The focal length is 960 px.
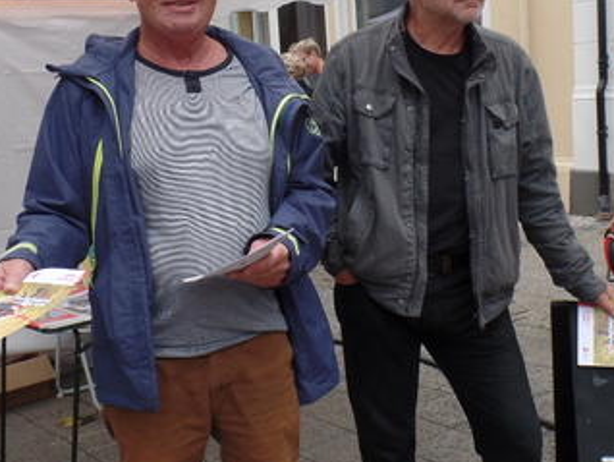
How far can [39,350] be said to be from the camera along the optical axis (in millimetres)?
4800

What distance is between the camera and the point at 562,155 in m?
8.62

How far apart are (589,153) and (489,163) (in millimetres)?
6349

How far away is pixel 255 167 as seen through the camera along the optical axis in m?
2.08

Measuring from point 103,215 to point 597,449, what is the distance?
1.30 meters

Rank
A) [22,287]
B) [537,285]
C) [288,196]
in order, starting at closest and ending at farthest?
1. [22,287]
2. [288,196]
3. [537,285]

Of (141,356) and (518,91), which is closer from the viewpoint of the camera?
(141,356)

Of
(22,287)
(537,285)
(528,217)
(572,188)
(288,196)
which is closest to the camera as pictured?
(22,287)

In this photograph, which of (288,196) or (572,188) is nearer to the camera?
(288,196)

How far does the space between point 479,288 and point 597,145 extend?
20.8 feet

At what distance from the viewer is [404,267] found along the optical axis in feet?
7.53

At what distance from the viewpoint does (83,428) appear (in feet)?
14.0

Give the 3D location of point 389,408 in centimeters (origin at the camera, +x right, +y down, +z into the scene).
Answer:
(21, 45, 242)

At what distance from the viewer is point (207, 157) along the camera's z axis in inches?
80.2

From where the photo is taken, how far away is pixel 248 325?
2076 millimetres

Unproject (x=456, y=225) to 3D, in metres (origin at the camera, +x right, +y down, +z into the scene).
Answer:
(0.36, -0.01, 2.34)

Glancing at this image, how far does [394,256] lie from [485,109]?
419 millimetres

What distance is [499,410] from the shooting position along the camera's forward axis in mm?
2371

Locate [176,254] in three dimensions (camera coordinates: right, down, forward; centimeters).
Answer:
(-27, 5, 201)

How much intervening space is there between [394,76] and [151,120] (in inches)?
25.4

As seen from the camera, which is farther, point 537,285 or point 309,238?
point 537,285

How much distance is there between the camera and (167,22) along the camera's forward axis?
1982mm

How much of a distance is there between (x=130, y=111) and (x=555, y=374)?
1.35 meters
